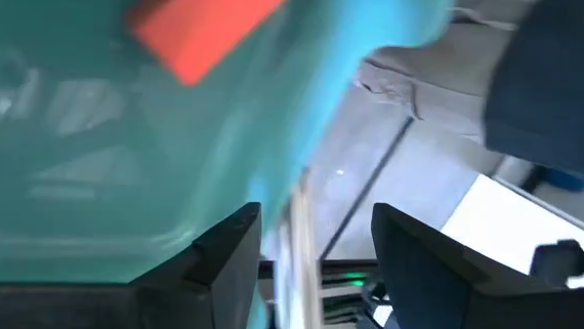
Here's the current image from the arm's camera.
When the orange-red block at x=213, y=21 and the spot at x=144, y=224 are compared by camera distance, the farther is the spot at x=144, y=224.
